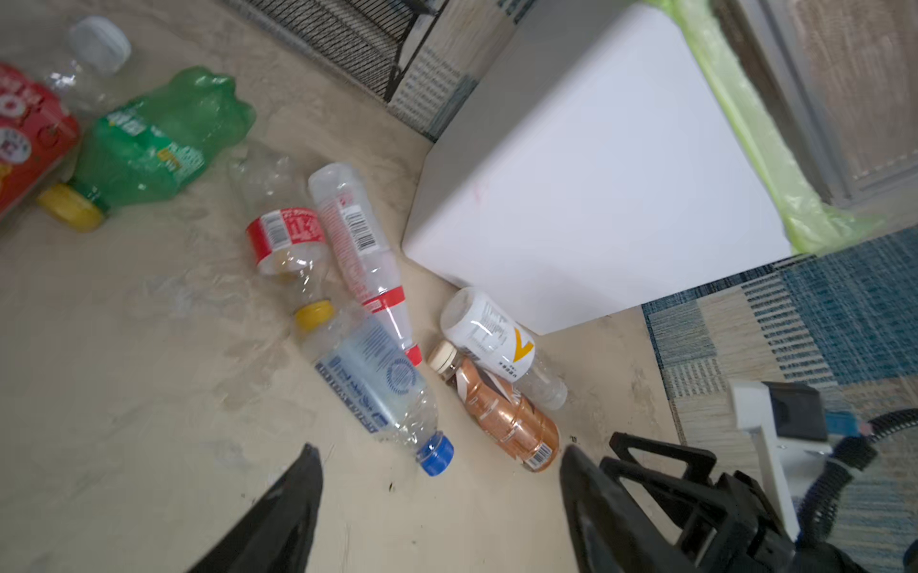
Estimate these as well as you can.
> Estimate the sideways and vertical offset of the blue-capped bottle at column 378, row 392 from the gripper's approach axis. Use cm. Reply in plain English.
Aligning the claw with the blue-capped bottle at column 378, row 392 in the tool frame takes 5.3 cm to the left and 10.6 cm down.
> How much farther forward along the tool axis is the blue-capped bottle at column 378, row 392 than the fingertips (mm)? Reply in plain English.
Moving straight along its axis, the tool tip reaches the level of the blue-capped bottle at column 378, row 392 after 130 mm.
